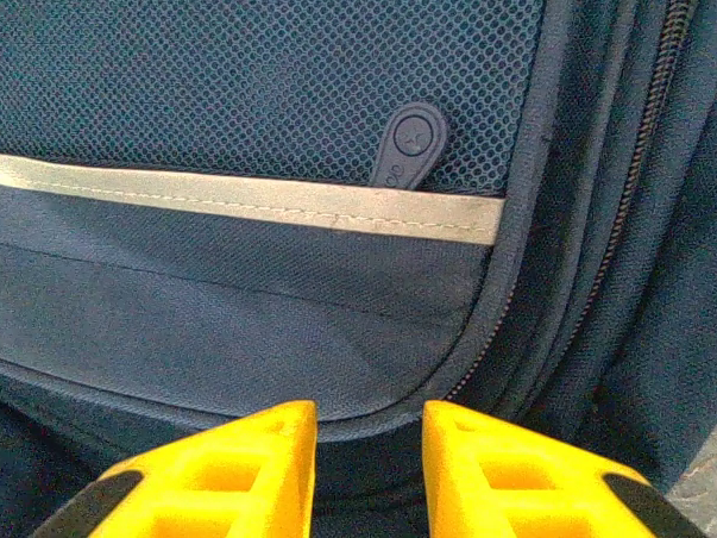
> Which is it in the photo: is the bag at (207, 257) to the left or to the right of the dark zipper at (667, 41)?
Left
> Image question: is the dark zipper at (667, 41) up or down from the bag at (207, 257)?
Up
